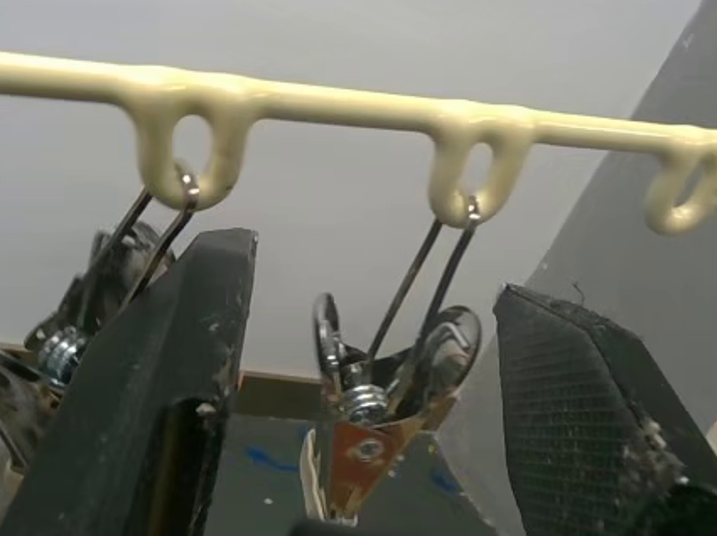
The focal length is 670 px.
**Question:** What depth does the camera see the spot at pixel (73, 459) at?
**Answer:** Approx. 0.062 m

**Question:** Find the distance between the spot at pixel (689, 9) and the spot at pixel (532, 491).
**Answer:** Approx. 0.883 m

**Question:** Let me know the depth of the spot at pixel (518, 385).
**Answer:** Approx. 0.097 m

**Question:** Give me the range from the camera to the spot at pixel (614, 405).
**Answer:** Approx. 0.075 m

**Question:** What depth does the camera see the spot at pixel (532, 491) at?
**Answer:** Approx. 0.086 m

**Question:** The spot at pixel (130, 481) and the spot at pixel (689, 9): how much farther off is the second one?
**Answer:** Approx. 0.744 m

**Question:** what depth is the spot at pixel (501, 125) at
**Answer:** Approx. 0.129 m

